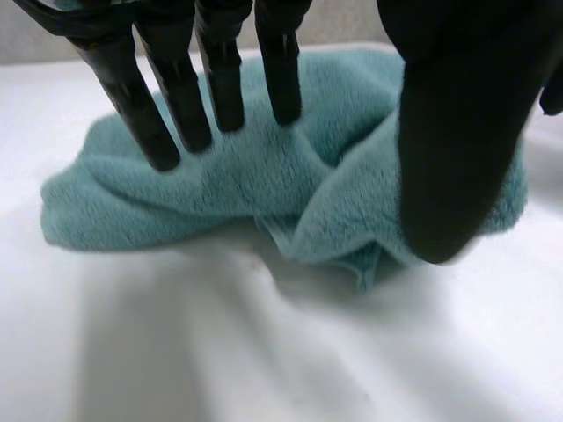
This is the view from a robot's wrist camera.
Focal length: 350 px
Input: How far into the scene is the point at (437, 294), counting from the camera? Give it in cm.
Output: 21.5
Input: From this vantage point, how far off is the point at (61, 398)? Give it in cm.
Output: 15.9
Input: Estimate how far from the lens the point at (279, 265) is. Give it in cm.
Output: 22.9
Input: What's the as-the-crow-flies distance from the point at (112, 396) to the point at (61, 398)? Give it in cm.
Output: 2.3
Input: I'd like to know which is nearer the camera: the point at (298, 41) or the point at (15, 208).
Output: point at (15, 208)
Input: distance camera the point at (112, 396)
Give it in cm.
Output: 16.1
Input: I want to know how far the point at (447, 374) is from the camera. Give it in cm.
Output: 17.4
